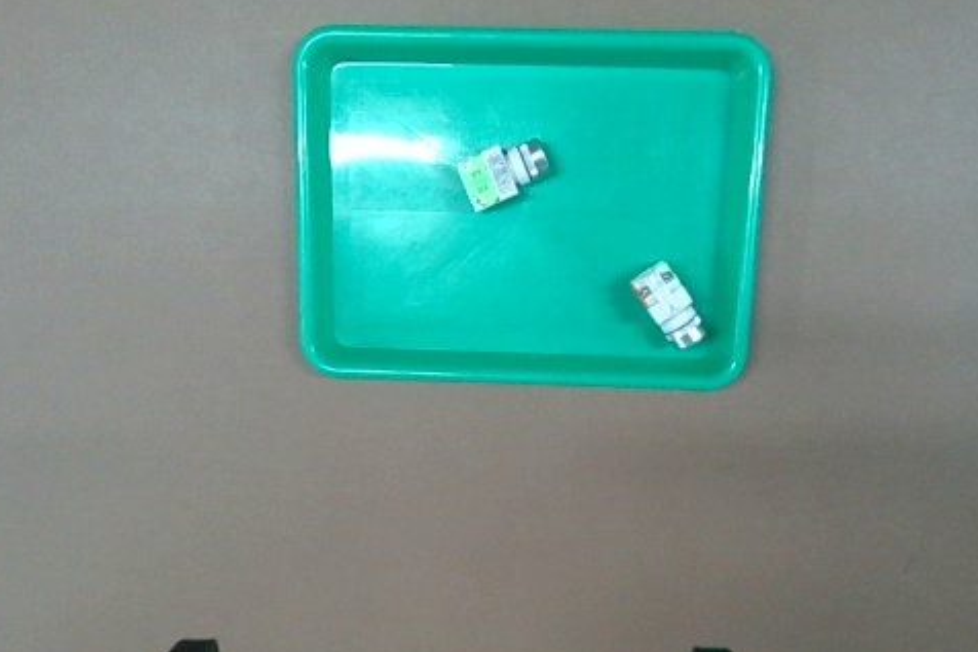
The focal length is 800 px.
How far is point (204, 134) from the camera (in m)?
0.600
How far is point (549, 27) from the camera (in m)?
0.575
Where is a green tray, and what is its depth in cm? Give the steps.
Location: (420, 286)
Endpoints: (298, 202), (756, 212)
Span in pixels = sqrt((756 - 298)^2 + (212 - 202)^2) = 458 px
Physical span ≈ 33.5 cm
Depth = focal length * physical span / span in pixels = 800 * 33.5 / 458 = 58.5 cm
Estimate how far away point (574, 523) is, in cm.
65.5
